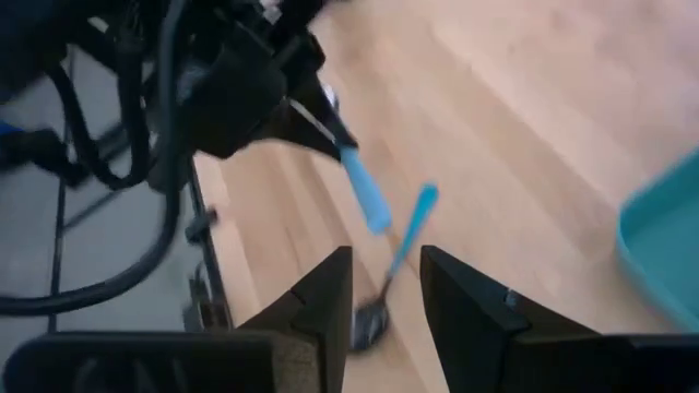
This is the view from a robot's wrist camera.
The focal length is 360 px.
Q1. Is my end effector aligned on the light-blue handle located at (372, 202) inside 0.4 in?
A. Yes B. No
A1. B

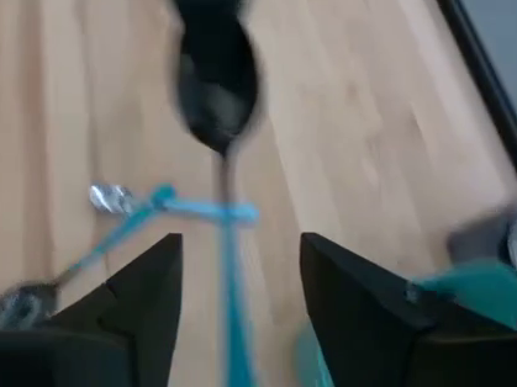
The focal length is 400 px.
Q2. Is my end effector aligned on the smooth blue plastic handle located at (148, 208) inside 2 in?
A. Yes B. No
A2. B

